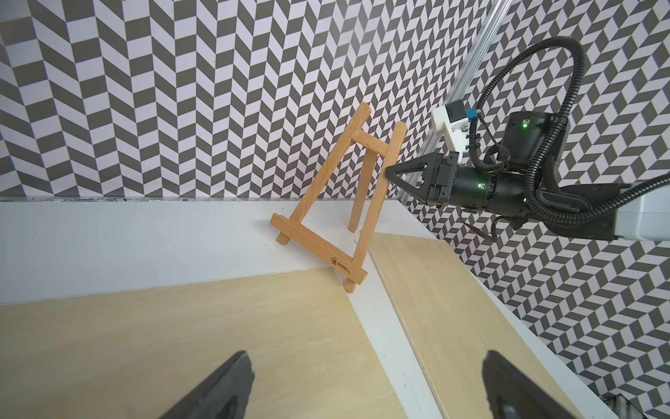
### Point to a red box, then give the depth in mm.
not in frame

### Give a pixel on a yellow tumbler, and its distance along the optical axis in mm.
not visible

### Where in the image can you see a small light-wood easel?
(319, 248)

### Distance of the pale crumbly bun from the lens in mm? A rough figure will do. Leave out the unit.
not found

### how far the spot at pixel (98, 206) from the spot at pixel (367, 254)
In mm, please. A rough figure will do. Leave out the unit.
478

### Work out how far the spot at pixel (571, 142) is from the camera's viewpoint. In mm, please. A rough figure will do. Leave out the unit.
537

